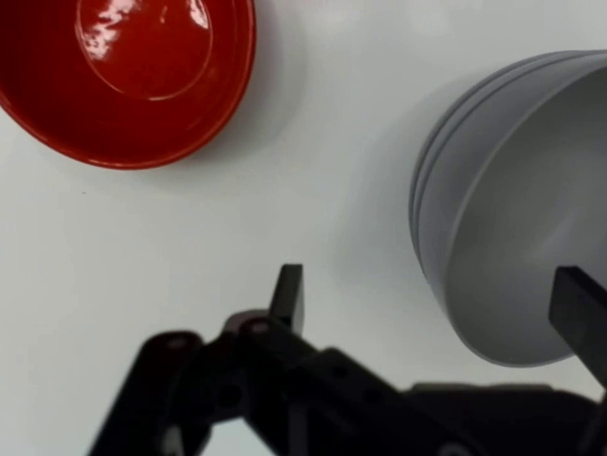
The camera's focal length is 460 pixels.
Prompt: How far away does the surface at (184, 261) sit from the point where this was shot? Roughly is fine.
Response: 36 centimetres.

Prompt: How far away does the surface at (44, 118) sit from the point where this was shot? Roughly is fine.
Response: 29 centimetres.

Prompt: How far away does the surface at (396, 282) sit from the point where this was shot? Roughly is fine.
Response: 36 centimetres.

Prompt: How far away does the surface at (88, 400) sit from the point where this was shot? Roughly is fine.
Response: 41 centimetres.

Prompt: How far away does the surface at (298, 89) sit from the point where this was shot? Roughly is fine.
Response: 32 centimetres.

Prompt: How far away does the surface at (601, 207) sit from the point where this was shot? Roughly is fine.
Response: 30 centimetres.

